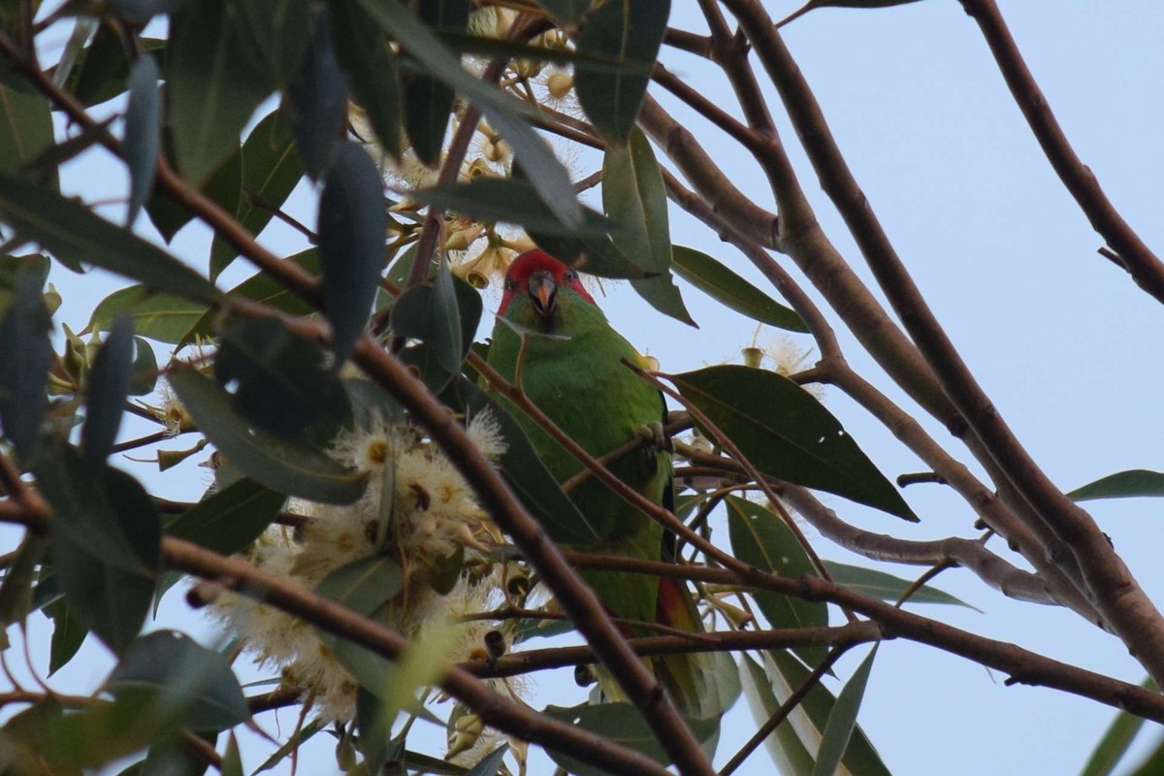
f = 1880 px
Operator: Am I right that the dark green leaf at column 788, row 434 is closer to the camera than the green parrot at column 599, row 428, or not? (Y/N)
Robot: Y
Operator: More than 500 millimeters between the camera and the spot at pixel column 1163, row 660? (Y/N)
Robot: Y
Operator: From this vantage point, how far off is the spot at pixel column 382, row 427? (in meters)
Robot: Around 0.549 meters
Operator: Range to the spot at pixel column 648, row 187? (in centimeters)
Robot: Around 64.4 centimeters
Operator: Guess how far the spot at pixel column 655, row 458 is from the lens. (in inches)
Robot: Around 30.5 inches
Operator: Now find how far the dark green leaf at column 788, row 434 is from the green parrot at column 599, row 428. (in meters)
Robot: Around 0.173 meters
